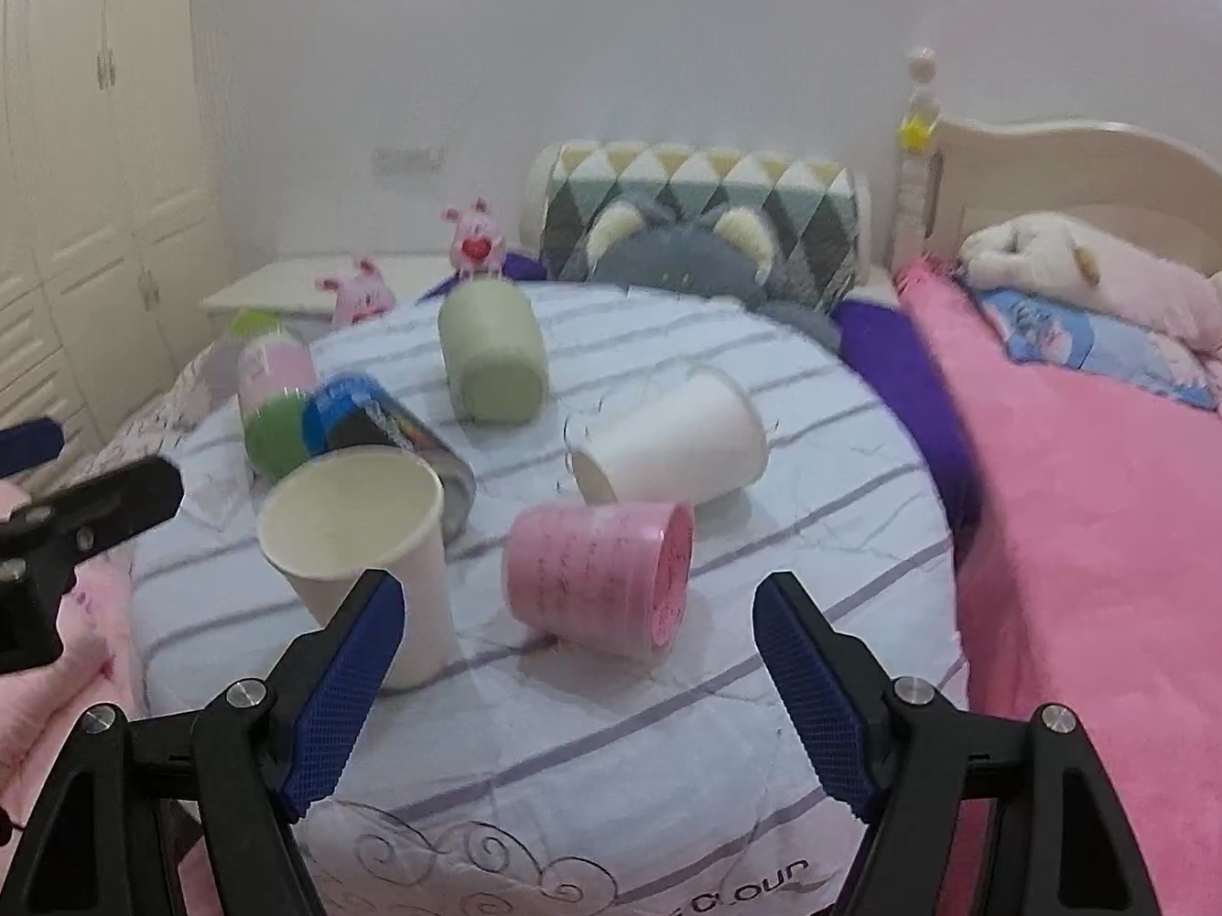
After a horizontal flip of the picture, would the green cup at pixel x=492, y=338 sit further to the right or left than the white paper cup at pixel x=695, y=445? right
If this picture were rotated 90 degrees clockwise, which of the green cup at pixel x=492, y=338 or the pink cup at pixel x=598, y=576 would be further left? the pink cup
To set a block down between the green cup at pixel x=492, y=338 and the white paper cup at pixel x=695, y=445 in the image, which side of the white paper cup at pixel x=695, y=445 should it go on, left or right? left
If the gripper traveled in a straight line from the camera to each object, which trip would be longer, the green cup at pixel x=492, y=338 or the pink cup at pixel x=598, y=576? the green cup
